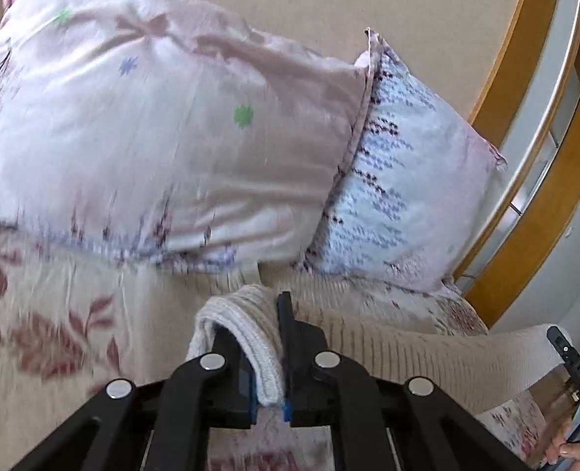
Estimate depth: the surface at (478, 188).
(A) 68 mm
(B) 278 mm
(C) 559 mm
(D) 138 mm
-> C
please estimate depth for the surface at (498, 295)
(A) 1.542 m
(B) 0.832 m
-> A
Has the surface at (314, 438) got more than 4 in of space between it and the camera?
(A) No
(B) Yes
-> B
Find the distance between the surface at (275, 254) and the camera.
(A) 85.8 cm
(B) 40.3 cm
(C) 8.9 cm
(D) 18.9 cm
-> B
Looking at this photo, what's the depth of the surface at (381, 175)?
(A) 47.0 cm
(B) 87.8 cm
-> A
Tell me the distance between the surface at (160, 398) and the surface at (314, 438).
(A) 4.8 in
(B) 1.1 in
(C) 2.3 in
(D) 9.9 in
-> D
